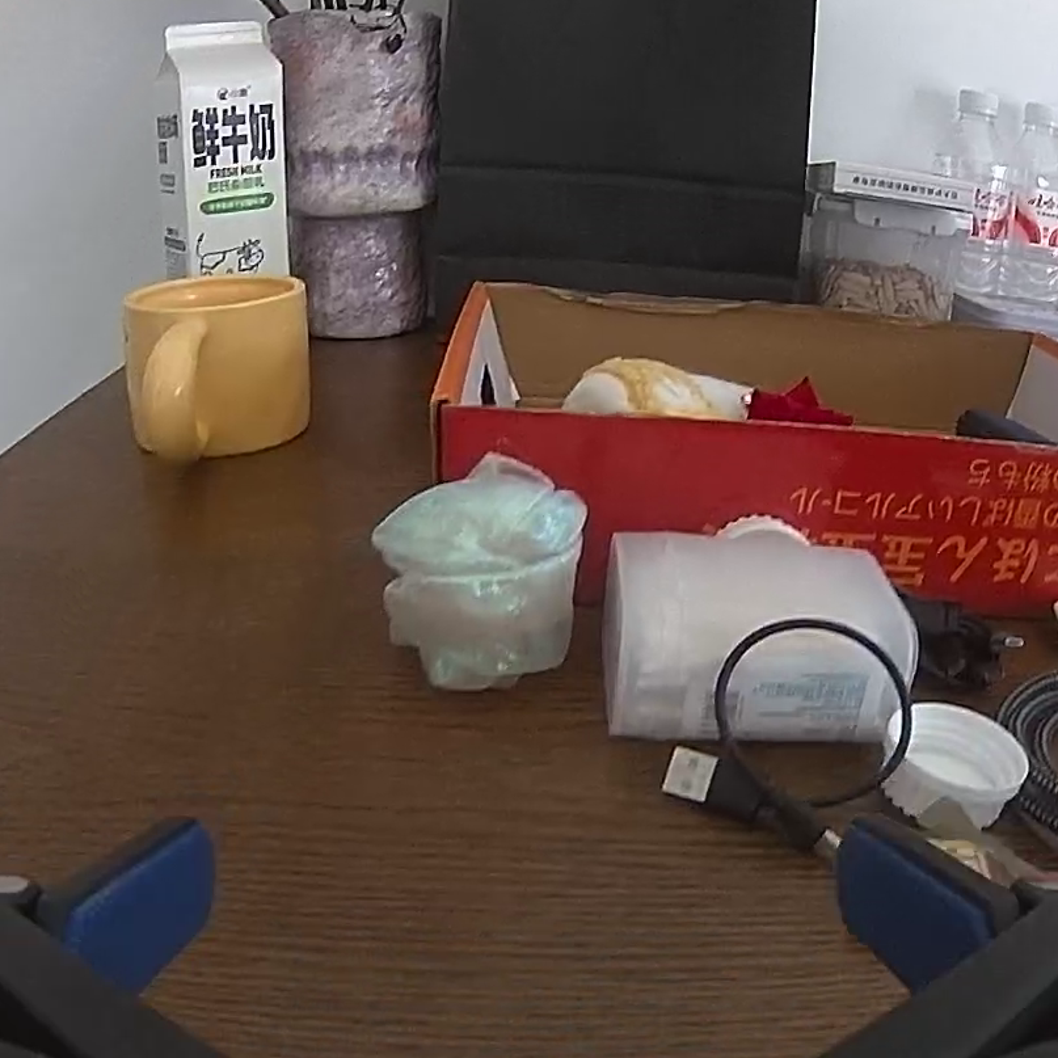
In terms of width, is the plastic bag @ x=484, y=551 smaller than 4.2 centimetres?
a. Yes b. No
b.
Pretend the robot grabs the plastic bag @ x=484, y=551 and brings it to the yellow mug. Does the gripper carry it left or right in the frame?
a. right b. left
b.
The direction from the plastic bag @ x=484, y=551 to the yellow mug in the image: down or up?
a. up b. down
a.
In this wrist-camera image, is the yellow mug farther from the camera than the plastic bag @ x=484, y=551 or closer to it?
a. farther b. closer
a.
